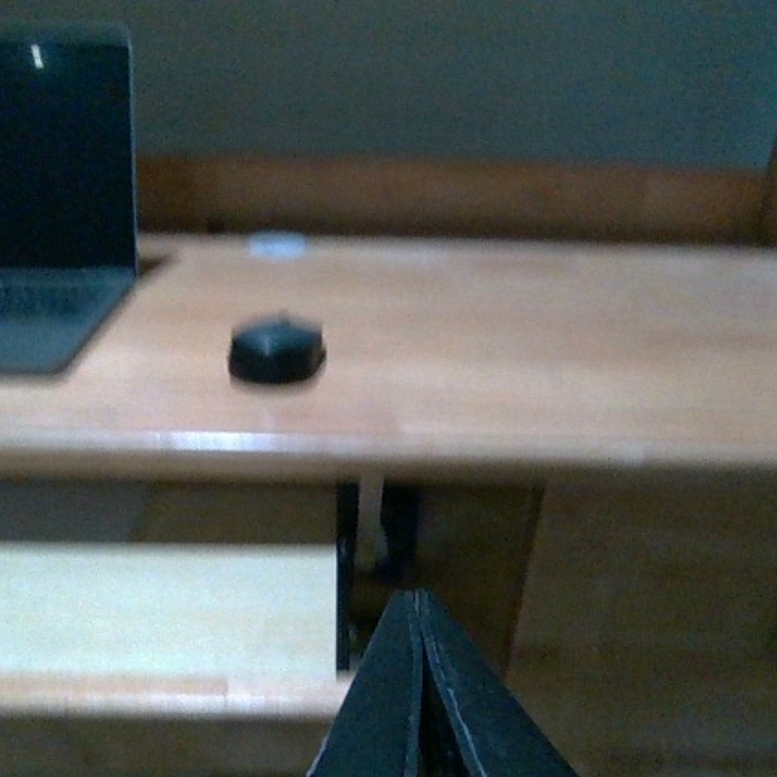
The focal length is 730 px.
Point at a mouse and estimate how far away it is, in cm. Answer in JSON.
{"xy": [276, 351], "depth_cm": 46.7}
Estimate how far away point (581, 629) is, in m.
0.495
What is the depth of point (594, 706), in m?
0.532
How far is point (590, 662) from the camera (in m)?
0.510
